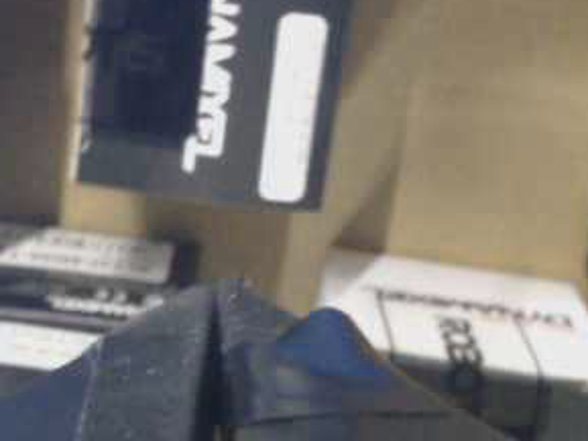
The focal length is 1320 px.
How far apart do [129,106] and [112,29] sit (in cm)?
1.4

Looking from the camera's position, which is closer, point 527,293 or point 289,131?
point 289,131

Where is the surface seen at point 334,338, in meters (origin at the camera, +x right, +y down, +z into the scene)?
(0.004, 0.011, 0.127)

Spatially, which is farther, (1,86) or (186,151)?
(1,86)

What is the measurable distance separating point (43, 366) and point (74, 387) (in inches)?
5.96

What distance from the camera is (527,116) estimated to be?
0.979 feet

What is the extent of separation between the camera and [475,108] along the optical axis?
11.71 inches

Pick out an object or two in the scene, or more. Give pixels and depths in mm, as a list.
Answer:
- box (218, 43): 241 mm

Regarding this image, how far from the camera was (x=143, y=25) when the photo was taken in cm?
24.0

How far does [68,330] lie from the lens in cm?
25.7

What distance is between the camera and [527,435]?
0.864ft

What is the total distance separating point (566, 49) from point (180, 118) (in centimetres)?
9.5

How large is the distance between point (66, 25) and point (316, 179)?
0.077m

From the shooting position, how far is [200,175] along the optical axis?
0.812 feet

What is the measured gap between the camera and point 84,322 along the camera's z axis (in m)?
0.258

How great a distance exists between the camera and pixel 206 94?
243mm

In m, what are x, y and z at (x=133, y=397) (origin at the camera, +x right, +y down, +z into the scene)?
(-0.013, 0.015, 0.110)
